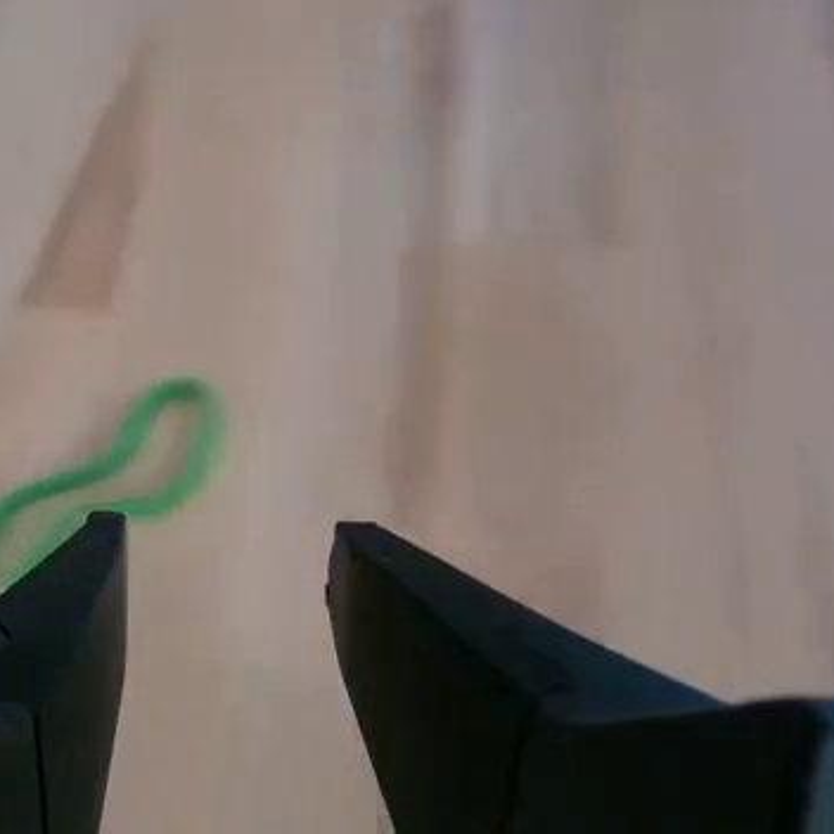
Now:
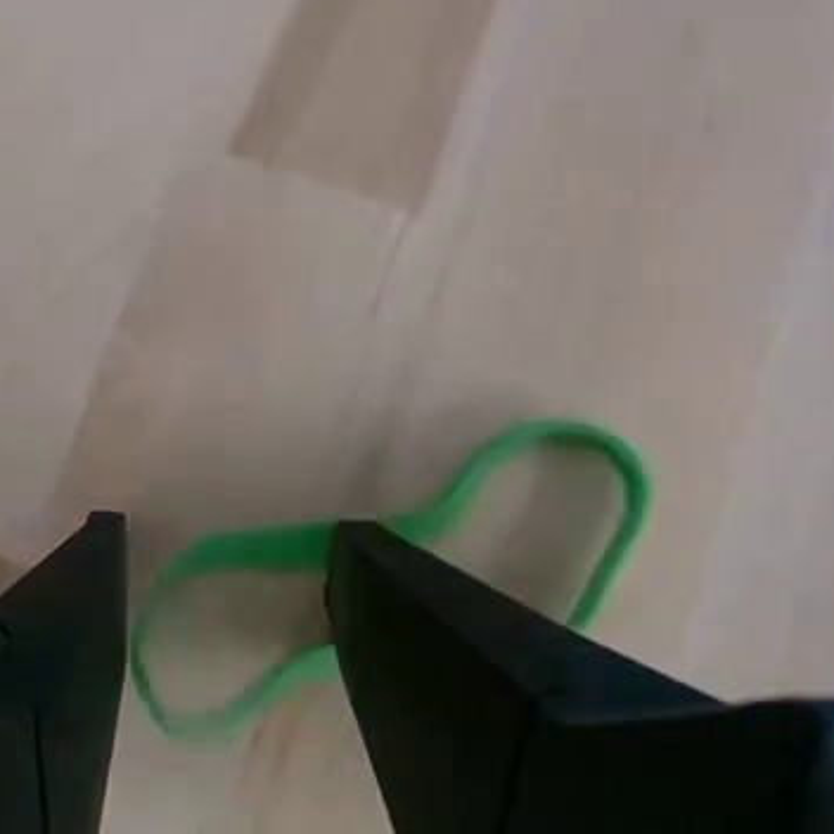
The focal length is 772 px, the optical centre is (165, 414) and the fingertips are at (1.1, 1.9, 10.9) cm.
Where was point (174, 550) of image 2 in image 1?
[1, 496]
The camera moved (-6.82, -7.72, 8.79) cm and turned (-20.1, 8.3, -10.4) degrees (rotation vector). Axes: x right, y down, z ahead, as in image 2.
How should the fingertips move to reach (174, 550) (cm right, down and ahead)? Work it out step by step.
Match in image 1: (1, 496)
Lens distortion: small
Without the rotation = (1, 496) rotated by (20.1, -8.3, 10.4) degrees = (-116, 175)
Shift in y = 175 − 550 = -375 px
Pixels from centre = 175 − 414 = -239 px
Depth = (focal length × move down − pixels from centre × move ahead) ÷ shift = (772 × (-7.72) − (-239) × 8.79) ÷ (-375) = (-5959.84 − (-2100.81)) ÷ (-375) = -3859.03 ÷ (-375) = 10.3 cm
Right of the camera = (x − centre x) × depth ÷ focal length = (174 − 165) × 10.3 ÷ 772 = 0.1 cm
Down from the camera = (y − centre y) × depth ÷ focal length = (550 − 414) × 10.3 ÷ 772 = 1.8 cm
From the fingertips = (right, down, depth) − fingertips = (0.1, 1.8, 10.3) − (1.1, 1.9, 10.9) = (-1.0, -0.1, -0.6) cm
Would the fingertips close on that exact spot? yes
